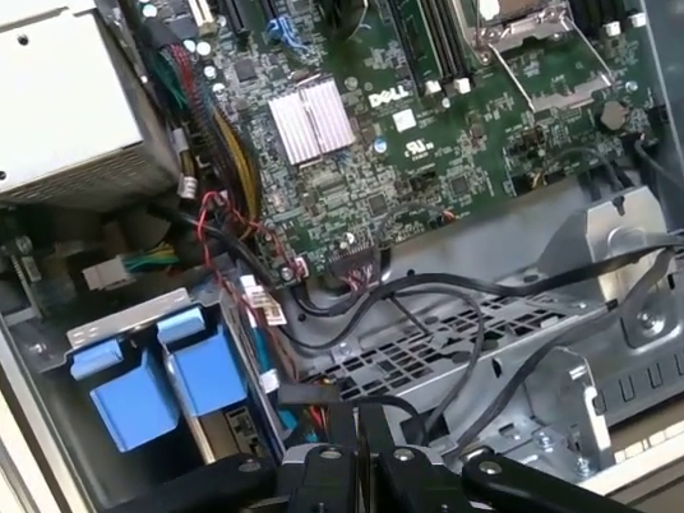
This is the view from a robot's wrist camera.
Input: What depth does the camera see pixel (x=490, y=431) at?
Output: 272 mm
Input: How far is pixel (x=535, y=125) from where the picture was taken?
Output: 348 mm
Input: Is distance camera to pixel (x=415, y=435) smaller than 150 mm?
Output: No
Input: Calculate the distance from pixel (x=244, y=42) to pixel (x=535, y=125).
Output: 198 mm
